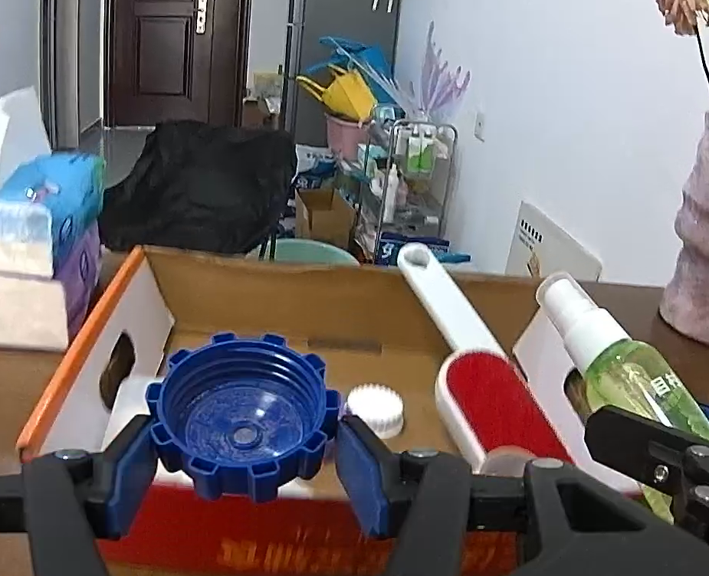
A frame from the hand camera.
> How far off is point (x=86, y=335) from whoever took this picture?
286 mm.
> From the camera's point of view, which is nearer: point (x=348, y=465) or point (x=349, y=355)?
Point (x=348, y=465).
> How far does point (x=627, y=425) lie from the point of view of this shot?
157 mm.
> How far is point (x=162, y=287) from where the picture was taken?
415 mm.
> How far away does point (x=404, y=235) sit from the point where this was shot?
2100 mm.
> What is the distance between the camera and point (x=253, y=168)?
1633 mm.
